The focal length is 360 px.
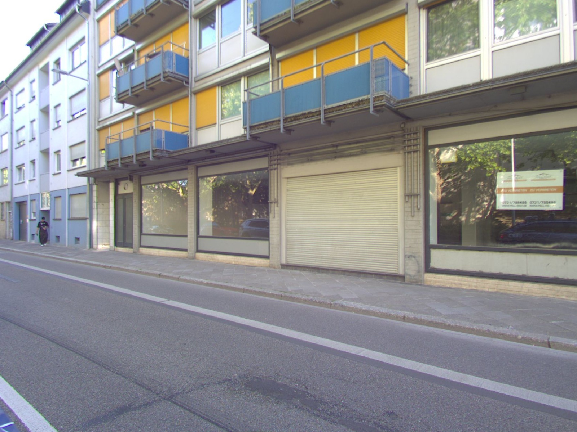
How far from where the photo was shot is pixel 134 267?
11628mm

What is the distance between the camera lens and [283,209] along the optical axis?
34.2 feet

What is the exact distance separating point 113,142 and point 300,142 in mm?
11330

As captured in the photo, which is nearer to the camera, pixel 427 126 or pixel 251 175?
pixel 427 126

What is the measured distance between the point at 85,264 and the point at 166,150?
18.0 ft

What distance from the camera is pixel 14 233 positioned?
89.0 feet

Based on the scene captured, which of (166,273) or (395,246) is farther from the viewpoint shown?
(166,273)

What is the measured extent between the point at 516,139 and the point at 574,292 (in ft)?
9.49

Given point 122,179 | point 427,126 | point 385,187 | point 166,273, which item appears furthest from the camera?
point 122,179

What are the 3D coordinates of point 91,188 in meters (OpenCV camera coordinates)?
(-10.37, -1.40, 18.20)

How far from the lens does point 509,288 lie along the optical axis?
7.11 metres

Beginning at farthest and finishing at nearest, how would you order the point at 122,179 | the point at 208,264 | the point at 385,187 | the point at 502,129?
the point at 122,179 > the point at 208,264 > the point at 385,187 > the point at 502,129

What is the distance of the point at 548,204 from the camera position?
6.85m

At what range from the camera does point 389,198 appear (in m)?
8.54

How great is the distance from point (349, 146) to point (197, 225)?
6425 mm

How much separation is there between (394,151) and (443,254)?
247cm

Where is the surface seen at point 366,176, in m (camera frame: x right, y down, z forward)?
(1.89, -0.94, 8.94)

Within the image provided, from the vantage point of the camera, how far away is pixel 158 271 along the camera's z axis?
10.7 metres

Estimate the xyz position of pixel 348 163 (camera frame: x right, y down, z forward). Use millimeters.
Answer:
(1492, -1280, 9195)

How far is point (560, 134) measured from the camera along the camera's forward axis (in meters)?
7.07

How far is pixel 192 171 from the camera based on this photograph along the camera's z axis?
42.4ft

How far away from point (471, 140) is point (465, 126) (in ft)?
0.99

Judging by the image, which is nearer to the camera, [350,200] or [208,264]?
[350,200]
